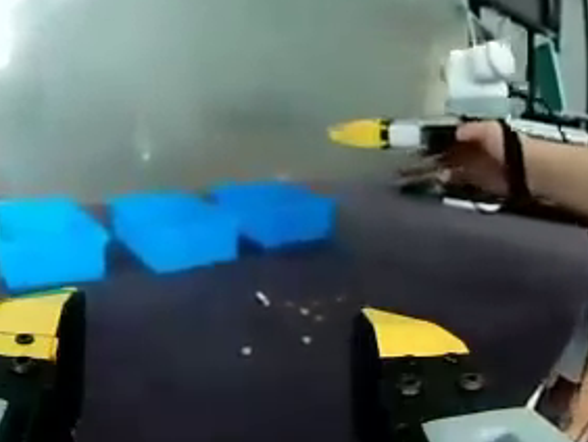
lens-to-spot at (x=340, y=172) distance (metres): 1.144
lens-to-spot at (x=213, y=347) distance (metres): 0.352
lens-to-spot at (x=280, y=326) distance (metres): 0.397
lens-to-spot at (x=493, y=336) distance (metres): 0.374
